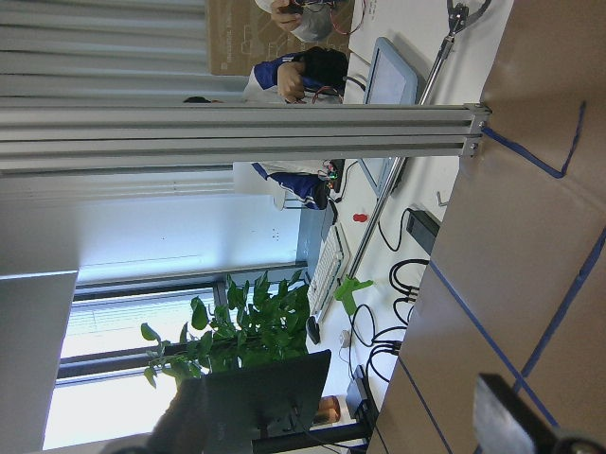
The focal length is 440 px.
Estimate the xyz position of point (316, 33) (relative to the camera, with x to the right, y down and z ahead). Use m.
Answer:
(0.028, -0.639, 1.464)

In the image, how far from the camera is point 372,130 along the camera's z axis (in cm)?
53.1

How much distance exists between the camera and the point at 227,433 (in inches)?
45.18

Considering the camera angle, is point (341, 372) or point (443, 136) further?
point (341, 372)

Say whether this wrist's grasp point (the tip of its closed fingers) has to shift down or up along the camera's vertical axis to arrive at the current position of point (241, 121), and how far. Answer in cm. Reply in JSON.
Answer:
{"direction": "up", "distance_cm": 17.5}

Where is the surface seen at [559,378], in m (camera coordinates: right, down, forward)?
(0.281, 0.173, 0.488)

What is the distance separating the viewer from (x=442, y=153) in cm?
57.5

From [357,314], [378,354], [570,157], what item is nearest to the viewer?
[570,157]

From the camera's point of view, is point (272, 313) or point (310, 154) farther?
point (272, 313)

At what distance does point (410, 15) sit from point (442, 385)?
696mm

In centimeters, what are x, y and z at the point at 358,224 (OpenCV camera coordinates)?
(13.4, 0.1, 117.9)

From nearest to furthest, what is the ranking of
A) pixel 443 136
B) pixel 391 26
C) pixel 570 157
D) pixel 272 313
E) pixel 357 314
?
pixel 570 157, pixel 443 136, pixel 391 26, pixel 357 314, pixel 272 313

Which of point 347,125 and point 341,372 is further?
point 341,372

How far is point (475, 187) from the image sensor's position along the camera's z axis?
0.600 metres

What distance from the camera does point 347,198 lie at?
1.250 metres

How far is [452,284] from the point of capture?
0.674 metres

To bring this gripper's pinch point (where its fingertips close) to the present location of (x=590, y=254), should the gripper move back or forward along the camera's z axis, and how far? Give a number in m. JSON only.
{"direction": "forward", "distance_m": 0.279}

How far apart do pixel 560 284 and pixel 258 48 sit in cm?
258.2

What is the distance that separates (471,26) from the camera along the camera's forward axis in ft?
2.293

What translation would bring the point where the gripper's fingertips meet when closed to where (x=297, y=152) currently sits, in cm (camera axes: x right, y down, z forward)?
(-2.3, -14.5, 36.0)

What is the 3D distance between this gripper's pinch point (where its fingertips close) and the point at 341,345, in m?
1.244

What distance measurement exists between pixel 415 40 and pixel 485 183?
1.355 feet

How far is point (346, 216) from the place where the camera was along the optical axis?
4.152 ft

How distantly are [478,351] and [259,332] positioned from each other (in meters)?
2.534

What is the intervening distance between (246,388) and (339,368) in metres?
0.456

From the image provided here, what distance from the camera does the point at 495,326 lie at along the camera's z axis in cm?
58.4

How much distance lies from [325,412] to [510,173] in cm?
115.0
